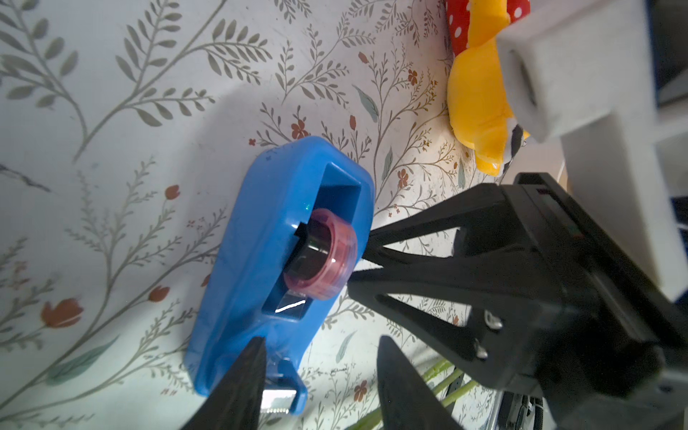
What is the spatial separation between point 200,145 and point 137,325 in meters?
0.077

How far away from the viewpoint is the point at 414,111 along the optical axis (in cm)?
20.4

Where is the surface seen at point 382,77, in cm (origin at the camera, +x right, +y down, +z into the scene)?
(4.1, -9.5, 18.0)

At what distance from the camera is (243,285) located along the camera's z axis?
0.096 metres

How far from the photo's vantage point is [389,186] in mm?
186

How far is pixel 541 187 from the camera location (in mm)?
122

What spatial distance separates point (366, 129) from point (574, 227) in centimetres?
12.0

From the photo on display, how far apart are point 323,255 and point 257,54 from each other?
0.343ft

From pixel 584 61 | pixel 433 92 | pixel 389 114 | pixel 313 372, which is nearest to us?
pixel 584 61

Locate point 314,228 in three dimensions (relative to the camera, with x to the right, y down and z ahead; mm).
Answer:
(-6, 6, 102)

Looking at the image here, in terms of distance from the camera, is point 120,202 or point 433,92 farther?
point 433,92

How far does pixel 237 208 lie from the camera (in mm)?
117

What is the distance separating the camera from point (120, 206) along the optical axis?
0.317 feet

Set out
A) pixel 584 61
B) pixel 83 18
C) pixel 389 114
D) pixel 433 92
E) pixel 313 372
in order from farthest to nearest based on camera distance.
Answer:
pixel 433 92 → pixel 389 114 → pixel 313 372 → pixel 83 18 → pixel 584 61

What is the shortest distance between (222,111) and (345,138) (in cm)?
7.6

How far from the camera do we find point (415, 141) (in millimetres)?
206

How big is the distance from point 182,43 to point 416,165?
0.574ft

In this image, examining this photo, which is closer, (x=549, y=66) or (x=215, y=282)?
(x=549, y=66)

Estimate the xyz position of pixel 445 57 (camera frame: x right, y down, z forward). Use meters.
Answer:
(0.114, -0.141, 0.231)

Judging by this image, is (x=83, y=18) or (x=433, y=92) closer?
(x=83, y=18)

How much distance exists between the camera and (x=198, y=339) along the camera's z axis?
0.105 metres

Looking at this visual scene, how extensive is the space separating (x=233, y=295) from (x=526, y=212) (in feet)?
0.434

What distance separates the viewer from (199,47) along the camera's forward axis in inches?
4.39
